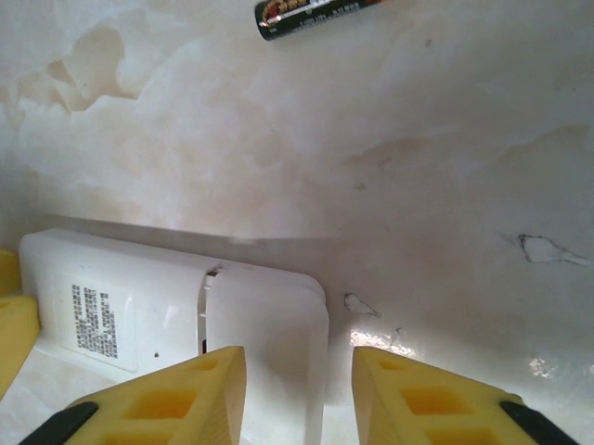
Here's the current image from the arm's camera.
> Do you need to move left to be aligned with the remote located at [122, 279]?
yes
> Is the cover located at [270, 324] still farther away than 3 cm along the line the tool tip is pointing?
no
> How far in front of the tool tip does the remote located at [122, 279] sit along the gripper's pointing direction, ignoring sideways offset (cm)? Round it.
3 cm
